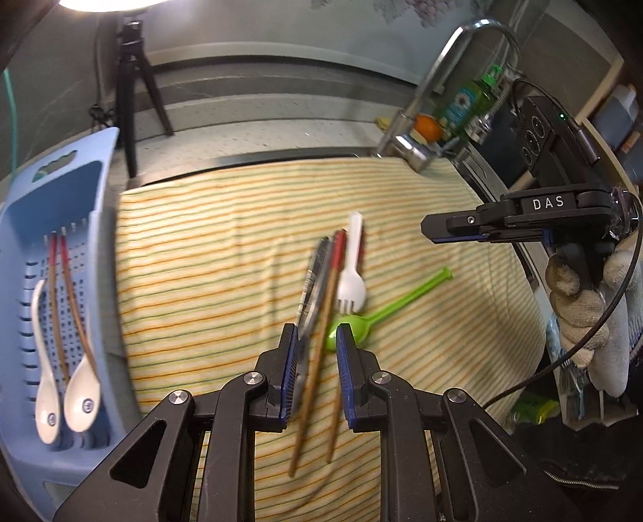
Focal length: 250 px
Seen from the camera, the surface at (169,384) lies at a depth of 143 millimeters.
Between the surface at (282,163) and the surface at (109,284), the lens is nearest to the surface at (109,284).
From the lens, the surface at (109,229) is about 165 millimeters away.
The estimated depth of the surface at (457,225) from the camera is 149 millimeters.
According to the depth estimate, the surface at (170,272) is 181 millimeters from the camera.
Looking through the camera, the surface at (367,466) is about 148 millimeters away.
